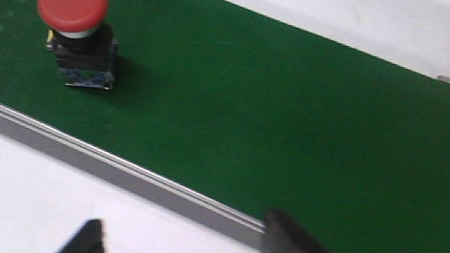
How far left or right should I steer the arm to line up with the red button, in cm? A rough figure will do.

Left by 6 centimetres

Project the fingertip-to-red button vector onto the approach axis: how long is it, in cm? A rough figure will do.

About 15 centimetres

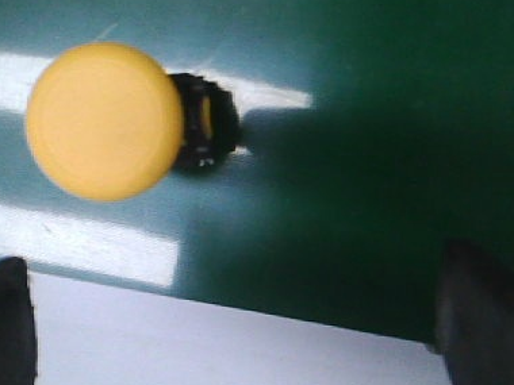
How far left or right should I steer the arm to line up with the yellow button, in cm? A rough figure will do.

Left by 3 centimetres

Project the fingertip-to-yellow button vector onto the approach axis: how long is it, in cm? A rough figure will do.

About 3 centimetres

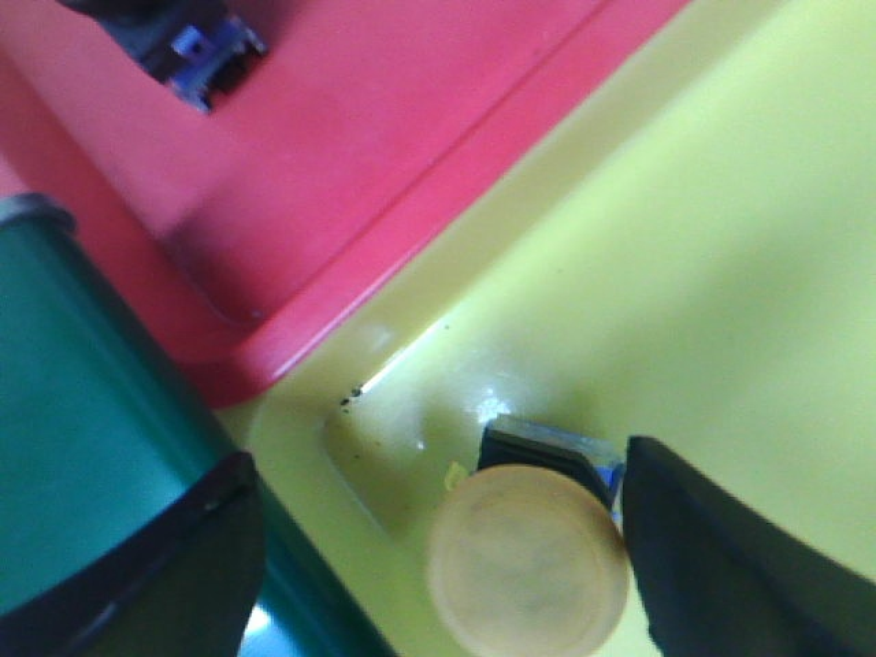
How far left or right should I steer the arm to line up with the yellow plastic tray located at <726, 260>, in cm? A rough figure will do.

Right by 8 centimetres

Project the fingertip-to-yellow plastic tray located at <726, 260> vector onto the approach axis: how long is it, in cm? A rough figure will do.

About 9 centimetres

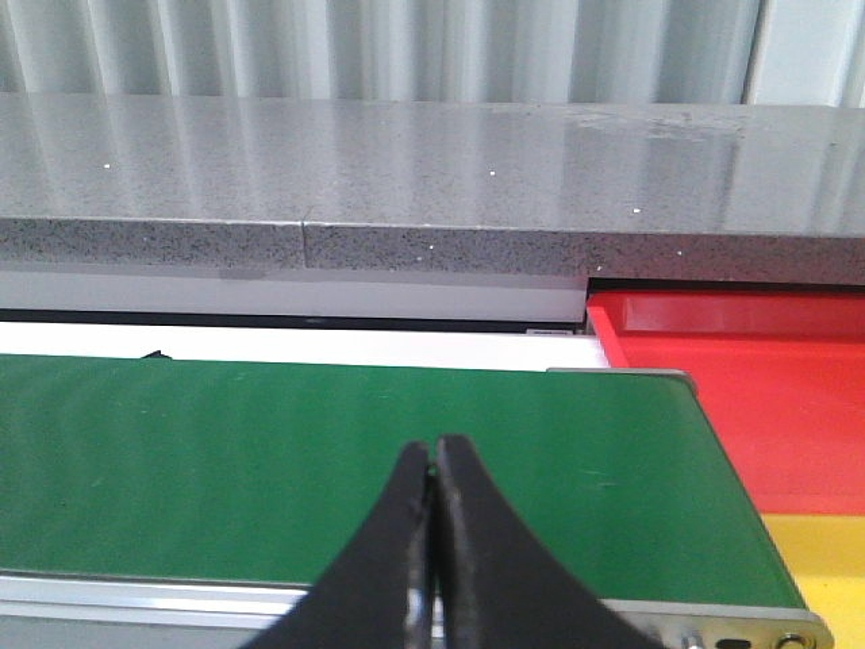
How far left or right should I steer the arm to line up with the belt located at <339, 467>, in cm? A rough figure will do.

Left by 4 centimetres

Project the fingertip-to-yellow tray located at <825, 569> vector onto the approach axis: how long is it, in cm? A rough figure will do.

About 16 centimetres

